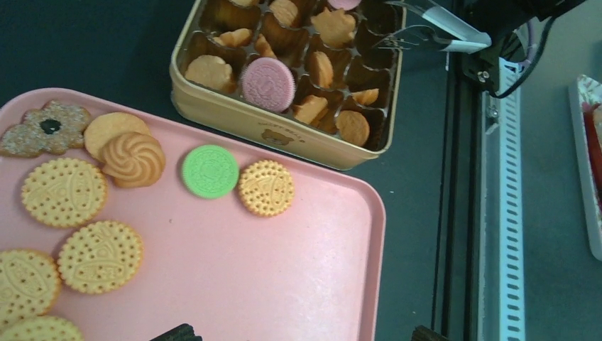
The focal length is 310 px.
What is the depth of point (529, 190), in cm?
40.1
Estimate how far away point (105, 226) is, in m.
0.208
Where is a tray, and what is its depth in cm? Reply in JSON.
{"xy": [247, 276], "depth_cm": 24.5}
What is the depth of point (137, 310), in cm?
21.2
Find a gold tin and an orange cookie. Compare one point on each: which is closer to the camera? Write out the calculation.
Gold tin: pixel (366, 67), depth: about 28.9 cm
Orange cookie: pixel (113, 123), depth: about 22.4 cm
Comparison: 22.4 < 28.9
Closer to the camera: orange cookie
